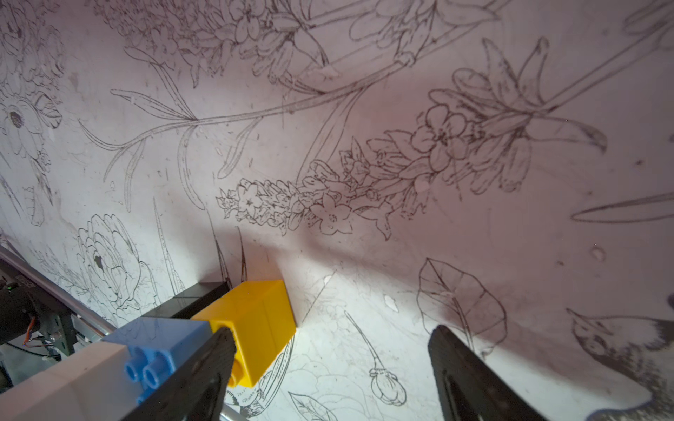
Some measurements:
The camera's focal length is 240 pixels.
- I need to center on the yellow leg seen at column 255, row 317. Shift left or right?
- left
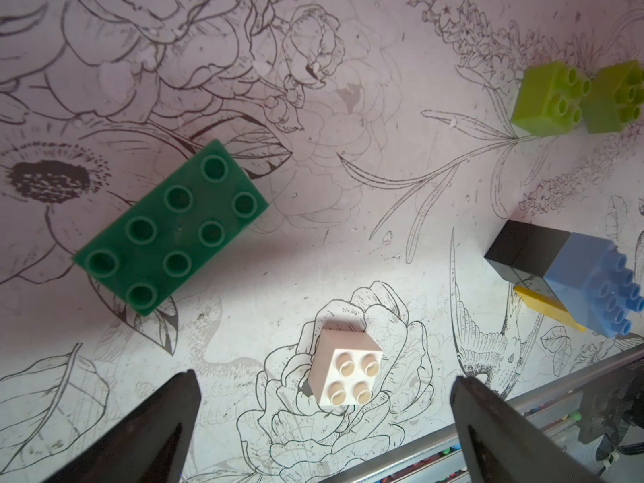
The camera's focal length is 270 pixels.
- I need to center on the dark green brick seen at column 170, row 227. Shift left or right?
- left
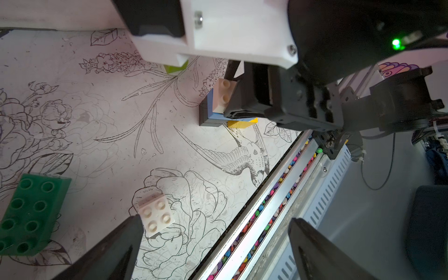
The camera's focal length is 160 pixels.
- I need to center on the loose white brick seen at column 156, row 216. Shift left or right?
- left
